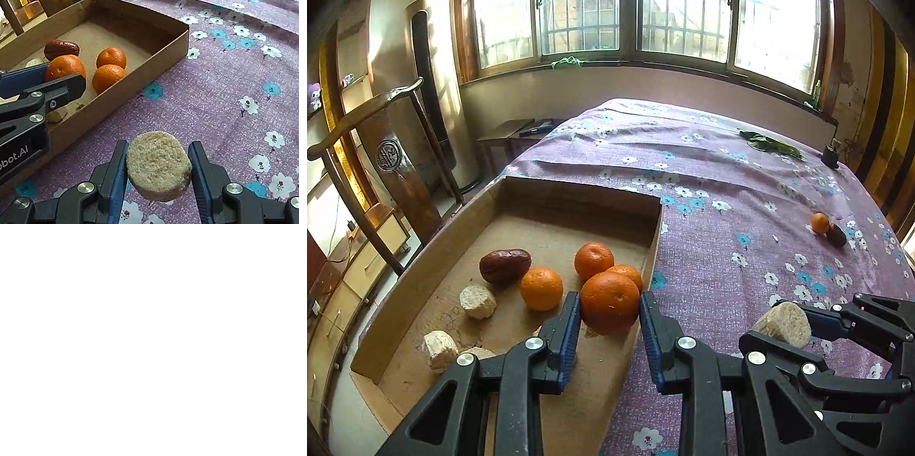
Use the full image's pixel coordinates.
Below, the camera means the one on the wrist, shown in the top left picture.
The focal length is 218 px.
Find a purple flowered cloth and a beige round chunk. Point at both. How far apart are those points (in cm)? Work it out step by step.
Purple flowered cloth: at (266, 43), depth ≈ 26.0 cm
Beige round chunk: at (159, 166), depth ≈ 9.6 cm
Offset across the image ≈ 17.5 cm
Depth offset = 26.0 − 9.6 = 16.4 cm
Straight-line distance = √(offset across the image² + depth offset²) = √(17.5² + 16.4²) = 24.0 cm
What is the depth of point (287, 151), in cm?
16.5
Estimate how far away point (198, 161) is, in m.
0.094
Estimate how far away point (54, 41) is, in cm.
25.6
